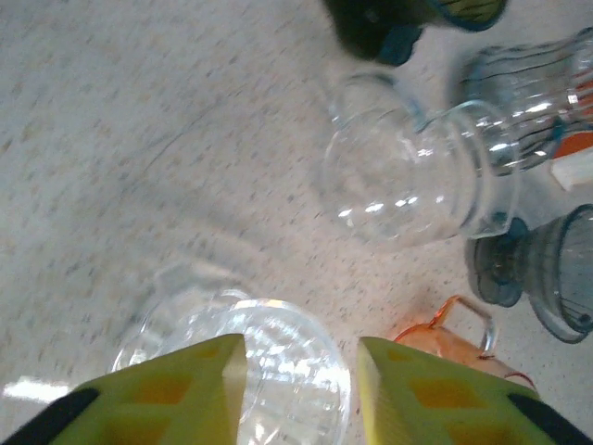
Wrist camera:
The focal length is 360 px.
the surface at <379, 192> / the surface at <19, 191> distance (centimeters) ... 23.4
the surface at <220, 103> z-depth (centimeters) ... 22.7
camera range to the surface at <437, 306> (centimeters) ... 32.6
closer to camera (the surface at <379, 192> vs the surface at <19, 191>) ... surface at <19, 191>
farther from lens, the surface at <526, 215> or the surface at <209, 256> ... surface at <526, 215>
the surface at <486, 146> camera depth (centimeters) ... 31.1
